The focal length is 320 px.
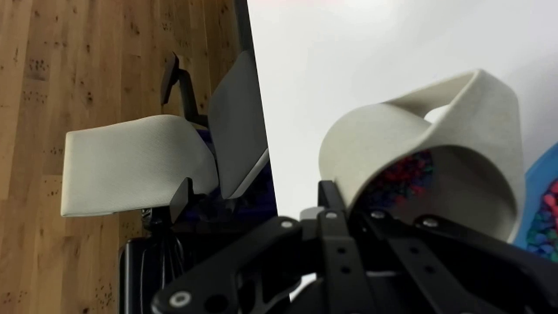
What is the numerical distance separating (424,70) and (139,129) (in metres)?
1.434

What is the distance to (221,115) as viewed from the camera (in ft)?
4.936

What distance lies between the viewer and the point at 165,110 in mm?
2251

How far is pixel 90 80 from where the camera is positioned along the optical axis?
212.6cm

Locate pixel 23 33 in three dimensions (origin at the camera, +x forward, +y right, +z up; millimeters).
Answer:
(2016, -1624, 792)

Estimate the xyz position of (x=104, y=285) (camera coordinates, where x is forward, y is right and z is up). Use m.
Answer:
(1.741, -0.960, -0.686)

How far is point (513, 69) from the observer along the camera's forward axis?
23.9 cm

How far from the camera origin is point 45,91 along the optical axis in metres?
1.964

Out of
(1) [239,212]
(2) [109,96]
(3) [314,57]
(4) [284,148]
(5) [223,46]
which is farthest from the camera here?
(5) [223,46]

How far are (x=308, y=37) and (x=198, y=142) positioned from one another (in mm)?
1174

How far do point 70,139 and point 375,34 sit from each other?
60.37 inches

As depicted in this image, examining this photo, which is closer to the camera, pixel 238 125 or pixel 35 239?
pixel 238 125

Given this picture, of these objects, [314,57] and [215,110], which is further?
[215,110]

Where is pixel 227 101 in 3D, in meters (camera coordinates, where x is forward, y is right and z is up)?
(1.463, -0.248, 0.265)

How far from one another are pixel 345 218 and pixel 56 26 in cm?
267.8

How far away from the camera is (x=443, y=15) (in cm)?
28.7

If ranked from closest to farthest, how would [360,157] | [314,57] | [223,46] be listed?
[360,157], [314,57], [223,46]

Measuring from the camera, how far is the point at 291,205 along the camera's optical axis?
1.612 ft

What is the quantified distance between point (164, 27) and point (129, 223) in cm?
157.2

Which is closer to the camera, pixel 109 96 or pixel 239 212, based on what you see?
pixel 239 212

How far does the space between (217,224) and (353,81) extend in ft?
4.942

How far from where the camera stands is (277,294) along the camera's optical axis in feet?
0.381

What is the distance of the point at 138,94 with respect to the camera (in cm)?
225.2
